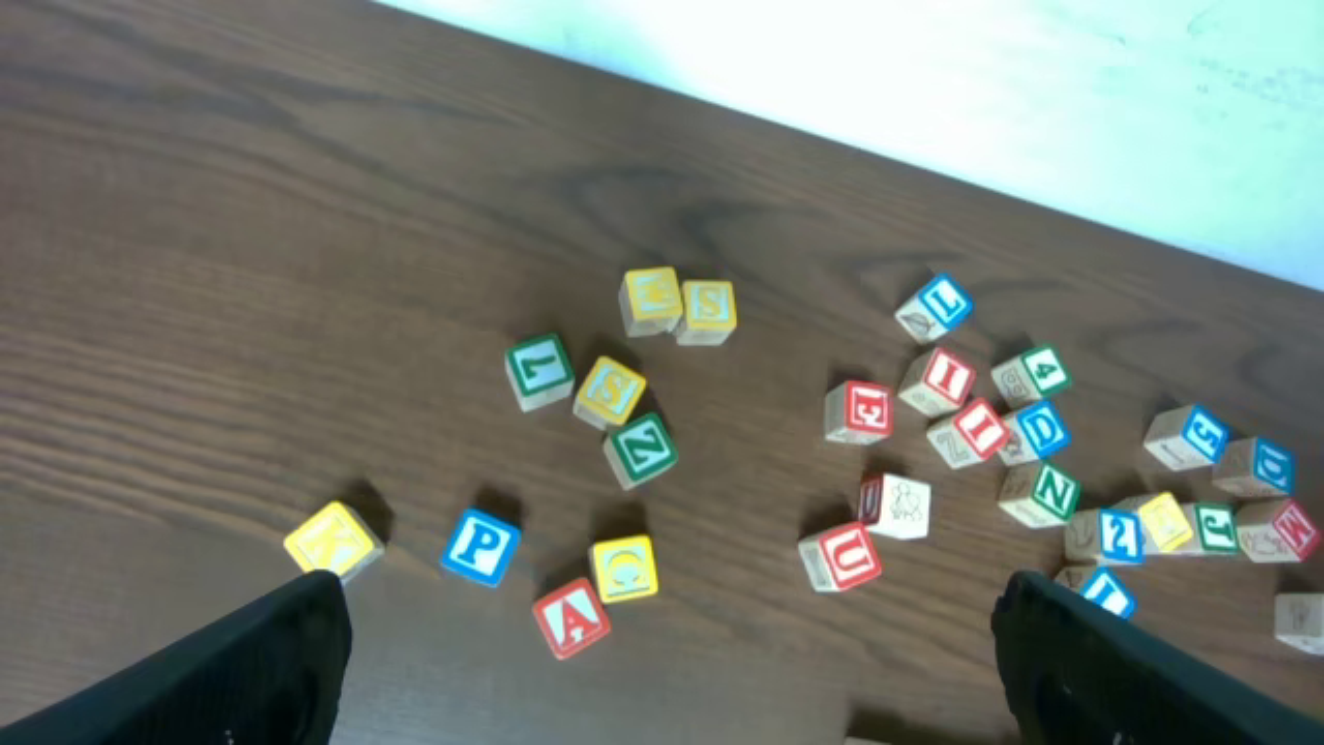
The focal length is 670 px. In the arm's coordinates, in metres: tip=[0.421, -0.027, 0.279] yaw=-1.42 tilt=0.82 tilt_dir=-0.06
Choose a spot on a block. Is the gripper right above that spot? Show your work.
Block: at (334, 545)
Spot straight below the gripper: (547, 611)
Offset right in the image ≈ -0.102 m
Offset up in the image ≈ 0.028 m
Image right, in the arm's axes = (cos(yaw), sin(yaw)) = (cos(-1.42), sin(-1.42)) = (0.150, -0.989)
Image up, in the arm's axes = (-sin(yaw), cos(yaw)) = (0.989, 0.150)
Move = offset right * image right + offset up * image up = -0.102 * (0.150, -0.989) + 0.028 * (0.989, 0.150) = (0.012, 0.105) m
New position = tip + move = (0.421, -0.027) + (0.012, 0.105) = (0.433, 0.078) m
Length of the move = sqrt(0.012^2 + 0.105^2) = 0.106 m
Lined up (within 0.02 m)? 0.106 >= 0.02, so no
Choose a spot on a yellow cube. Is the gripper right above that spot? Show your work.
Yellow cube: at (623, 557)
Spot straight below the gripper: (547, 611)
Offset right in the image ≈ 0.037 m
Offset up in the image ≈ 0.027 m
Image right, in the arm's axes = (cos(yaw), sin(yaw)) = (cos(-1.42), sin(-1.42)) = (0.150, -0.989)
Image up, in the arm's axes = (-sin(yaw), cos(yaw)) = (0.989, 0.150)
Move = offset right * image right + offset up * image up = 0.037 * (0.150, -0.989) + 0.027 * (0.989, 0.150) = (0.032, -0.033) m
New position = tip + move = (0.421, -0.027) + (0.032, -0.033) = (0.453, -0.060) m
Length of the move = sqrt(0.032^2 + (-0.033)^2) = 0.046 m
Lined up (within 0.02 m)? 0.046 >= 0.02, so no
